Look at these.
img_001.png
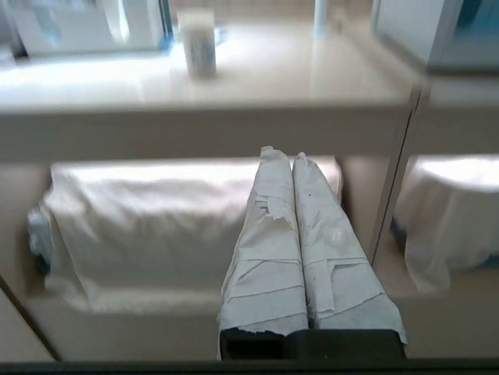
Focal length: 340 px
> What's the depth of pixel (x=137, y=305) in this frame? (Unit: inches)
32.5 inches
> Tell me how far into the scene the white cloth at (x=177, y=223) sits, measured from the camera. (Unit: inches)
32.2 inches
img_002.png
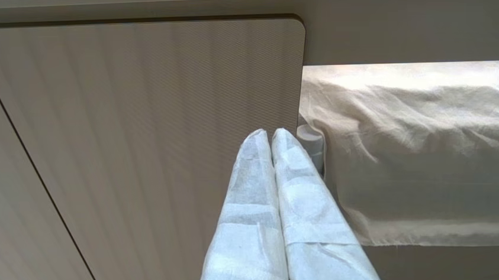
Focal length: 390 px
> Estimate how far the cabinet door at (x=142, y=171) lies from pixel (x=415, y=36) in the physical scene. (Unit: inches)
17.4 inches
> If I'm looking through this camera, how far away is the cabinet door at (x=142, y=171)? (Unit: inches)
24.5 inches
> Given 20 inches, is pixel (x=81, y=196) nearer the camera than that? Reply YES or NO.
NO
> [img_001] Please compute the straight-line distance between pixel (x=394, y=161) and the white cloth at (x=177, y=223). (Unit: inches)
19.8 inches
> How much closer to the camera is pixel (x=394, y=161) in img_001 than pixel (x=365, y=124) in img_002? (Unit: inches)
7.8 inches
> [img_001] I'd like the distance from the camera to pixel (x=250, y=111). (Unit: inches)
20.5 inches
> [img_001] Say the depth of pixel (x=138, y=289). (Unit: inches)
33.2 inches
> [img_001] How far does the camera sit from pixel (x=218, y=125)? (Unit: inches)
21.2 inches
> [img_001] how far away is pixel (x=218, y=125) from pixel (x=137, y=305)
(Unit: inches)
20.8 inches
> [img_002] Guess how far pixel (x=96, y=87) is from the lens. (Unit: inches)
20.4 inches
